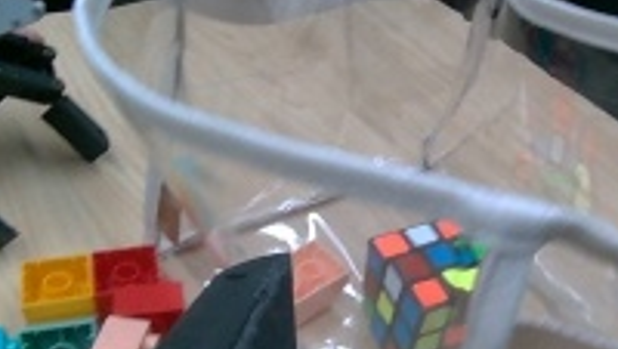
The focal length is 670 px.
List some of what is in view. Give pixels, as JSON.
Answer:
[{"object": "bag", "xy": [471, 189]}]

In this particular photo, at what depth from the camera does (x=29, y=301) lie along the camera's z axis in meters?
0.348

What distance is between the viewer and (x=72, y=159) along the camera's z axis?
1.545 feet

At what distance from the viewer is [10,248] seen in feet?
1.318

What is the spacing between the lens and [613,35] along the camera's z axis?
23.0 centimetres

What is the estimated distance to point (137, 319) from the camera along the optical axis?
329 millimetres

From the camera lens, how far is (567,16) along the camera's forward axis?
238 millimetres

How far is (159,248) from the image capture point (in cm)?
40.1
